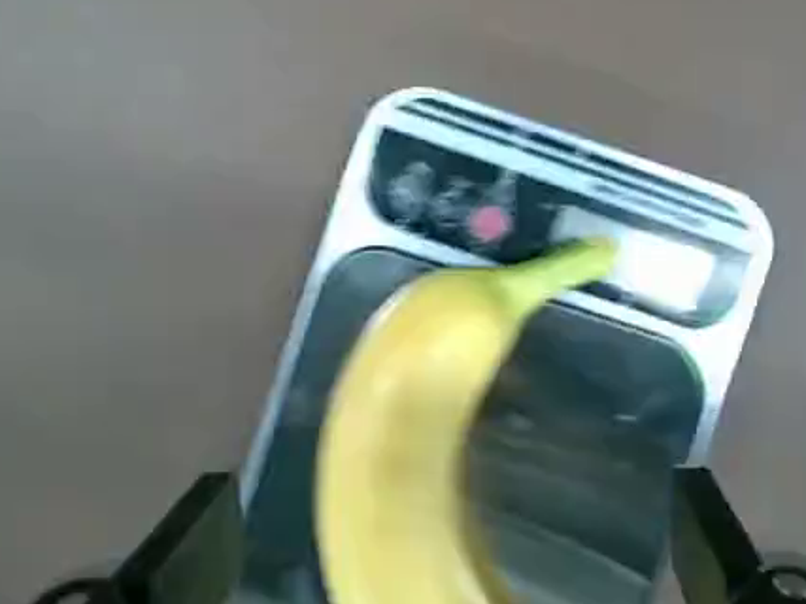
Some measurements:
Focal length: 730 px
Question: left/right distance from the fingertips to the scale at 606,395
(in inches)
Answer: Right by 2 inches.

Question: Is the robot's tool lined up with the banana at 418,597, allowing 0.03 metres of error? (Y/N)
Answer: N.

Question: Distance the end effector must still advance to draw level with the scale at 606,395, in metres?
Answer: 0.10 metres.

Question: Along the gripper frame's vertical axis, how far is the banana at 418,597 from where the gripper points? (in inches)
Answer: Down by 2 inches.

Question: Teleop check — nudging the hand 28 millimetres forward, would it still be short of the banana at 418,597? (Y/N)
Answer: Y.

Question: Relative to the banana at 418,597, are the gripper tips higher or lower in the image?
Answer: Higher.

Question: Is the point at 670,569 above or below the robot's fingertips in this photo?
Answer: Below.

